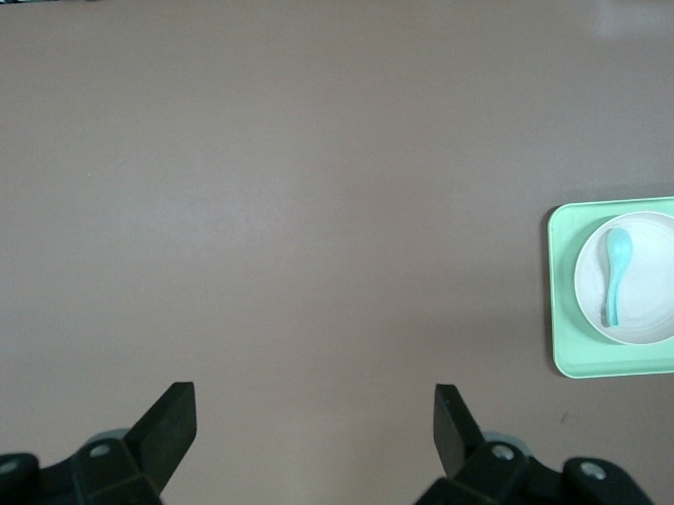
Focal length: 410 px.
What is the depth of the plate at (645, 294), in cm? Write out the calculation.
Physical size ≈ 19.3 cm
Opposite edges: (623, 215), (623, 342)
Apparent size = 342 - 215 = 127 px
Distance from the camera = focal length · physical size / apparent size = 410 · 19.3 / 127 = 62.3 cm
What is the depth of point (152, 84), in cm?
62.0
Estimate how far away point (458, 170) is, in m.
0.619
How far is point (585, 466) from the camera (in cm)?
9.7
